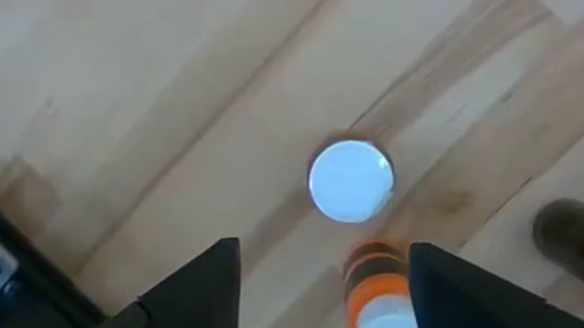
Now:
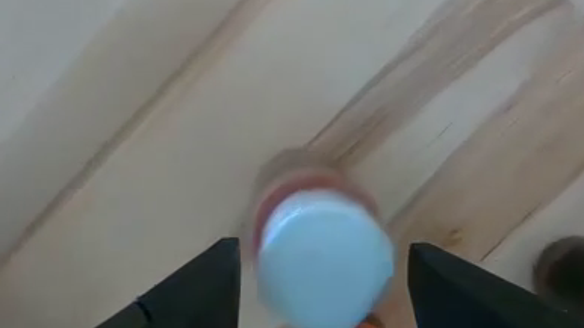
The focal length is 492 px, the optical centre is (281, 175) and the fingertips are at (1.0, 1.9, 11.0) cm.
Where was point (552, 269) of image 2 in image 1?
[548, 224]
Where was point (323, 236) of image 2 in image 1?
[348, 166]
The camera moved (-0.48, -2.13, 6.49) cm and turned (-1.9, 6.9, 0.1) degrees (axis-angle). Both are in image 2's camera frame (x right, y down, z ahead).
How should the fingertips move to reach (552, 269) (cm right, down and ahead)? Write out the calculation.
Match in image 1: (548, 224)
Lens distortion: small
With the camera's turn undone = (548, 224) rotated by (1.9, -6.9, -0.1) degrees = (475, 205)
Disparity in x = 475 - 552 = -77 px
Pixels from centre = 475 - 281 = 194 px
Depth = (focal length × move right - pixels from centre × move ahead) / disparity = (492 × (-0.48) - 194 × 6.49) / (-77) = (-236.16 - 1259.06) / (-77) = -1495.22 / (-77) = 19.4 cm
Right of the camera ≈ 10.8 cm
Down from the camera ≈ 3.8 cm
Offset = (right, down, depth) - fingertips = (10.8, 3.8, 19.4) - (1.0, 1.9, 11.0) = (9.8, 1.9, 8.4) cm
If I closed now, would that point be between the fingertips? no
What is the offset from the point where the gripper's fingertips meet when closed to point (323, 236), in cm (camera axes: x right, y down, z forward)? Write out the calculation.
Match in image 1: (348, 166)
Lens distortion: small
With the camera's turn undone = (348, 166) rotated by (1.9, -6.9, -0.1) degrees = (288, 150)
Disparity in y = 150 - 236 = -86 px
Pixels from centre = 150 - 175 = -25 px
Depth = (focal length × move down - pixels from centre × move ahead) / disparity = (492 × (-2.13) - (-25) × 6.49) / (-86) = (-1047.96 - (-162.25)) / (-86) = -885.71 / (-86) = 10.3 cm
Right of the camera = (x - centre x) × depth / focal length = (323 - 281) × 10.3 / 492 = 0.9 cm
Down from the camera = (y - centre y) × depth / focal length = (236 - 175) × 10.3 / 492 = 1.3 cm
Offset = (right, down, depth) - fingertips = (0.9, 1.3, 10.3) - (1.0, 1.9, 11.0) = (-0.1, -0.6, -0.7) cm
If I closed now, would that point be between the fingertips? yes
